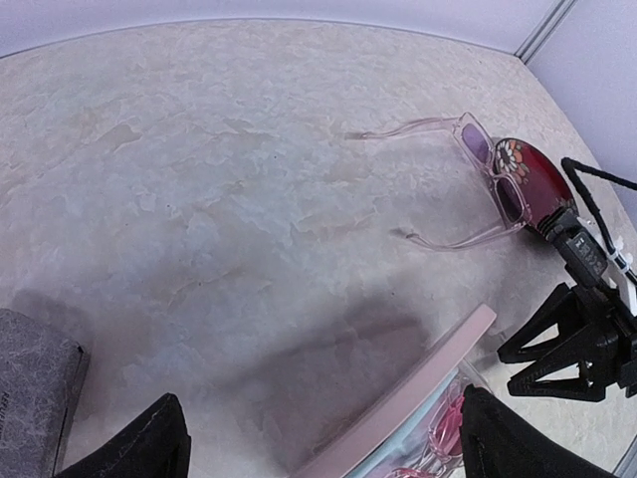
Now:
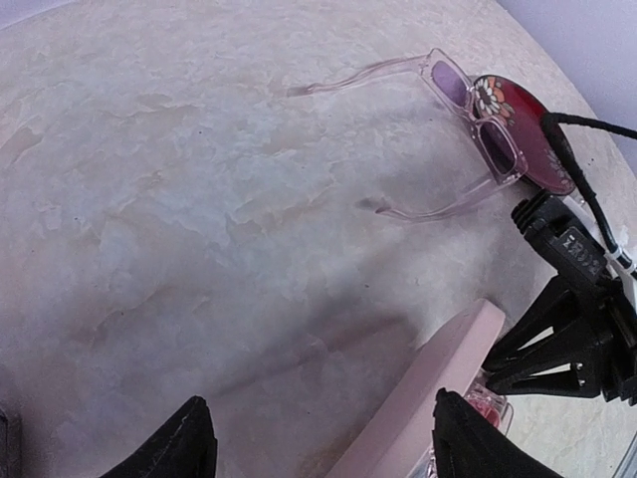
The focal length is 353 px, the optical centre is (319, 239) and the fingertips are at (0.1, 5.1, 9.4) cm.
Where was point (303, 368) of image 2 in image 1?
[337, 348]
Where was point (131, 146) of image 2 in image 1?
[219, 158]
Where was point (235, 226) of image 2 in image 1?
[297, 233]
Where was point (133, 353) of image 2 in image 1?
[204, 315]
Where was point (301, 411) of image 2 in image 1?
[331, 381]
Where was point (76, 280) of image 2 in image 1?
[163, 253]
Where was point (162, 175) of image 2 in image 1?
[243, 185]
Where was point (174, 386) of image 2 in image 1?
[234, 346]
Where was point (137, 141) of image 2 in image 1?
[224, 155]
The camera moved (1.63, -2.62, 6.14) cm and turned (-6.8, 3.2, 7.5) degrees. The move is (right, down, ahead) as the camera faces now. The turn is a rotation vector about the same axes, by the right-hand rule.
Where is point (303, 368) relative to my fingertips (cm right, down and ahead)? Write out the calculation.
In image 1: (337, 348)
Lens distortion: small
Without the rotation = (337, 348) rotated by (6.8, -3.2, -7.5) degrees = (328, 302)
Parallax in y = 302 - 368 = -66 px
Pixels from centre = 302 - 239 = 63 px
Depth = (focal length * move down - pixels from centre * move ahead) / parallax = (353 * (-2.62) - 63 * 6.14) / (-66) = (-924.86 - 386.82) / (-66) = -1311.68 / (-66) = 19.9 cm
Right of the camera ≈ -1.0 cm
Down from the camera ≈ 7.6 cm
Offset = (right, down, depth) - fingertips = (-1.0, 7.6, 19.9) - (0.1, 5.1, 9.4) = (-1.1, 2.5, 10.5) cm
Between the fingers? no
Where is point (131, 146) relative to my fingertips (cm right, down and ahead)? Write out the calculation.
In image 1: (219, 158)
Lens distortion: too large to triangulate
Depth ≈ 21.2 cm
Right of the camera ≈ -12.8 cm
Down from the camera ≈ -6.4 cm
Offset = (right, down, depth) - fingertips = (-12.8, -6.4, 21.2) - (0.1, 5.1, 9.4) = (-12.9, -11.5, 11.8) cm
Between the fingers? no
